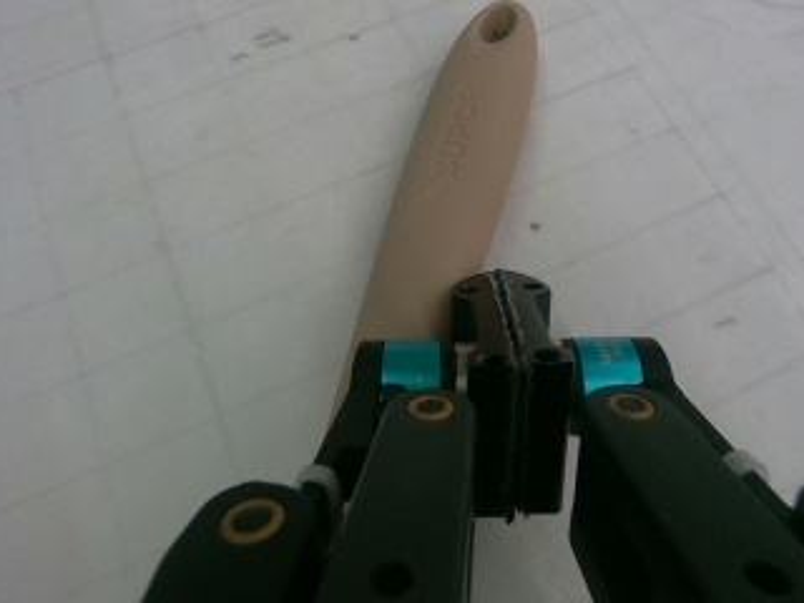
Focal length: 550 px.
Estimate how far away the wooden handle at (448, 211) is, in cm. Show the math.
True size ≈ 2.1 cm
Edges: (395, 194), (495, 227)
Size in the image = sqrt((495 - 395)^2 + (227 - 194)^2) = 105 px
Distance = focal length * true size / size in the image = 550 * 2.1 / 105 = 11.0 cm
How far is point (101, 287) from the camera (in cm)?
11.8
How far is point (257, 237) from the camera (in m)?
0.121
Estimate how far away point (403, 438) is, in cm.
6.2
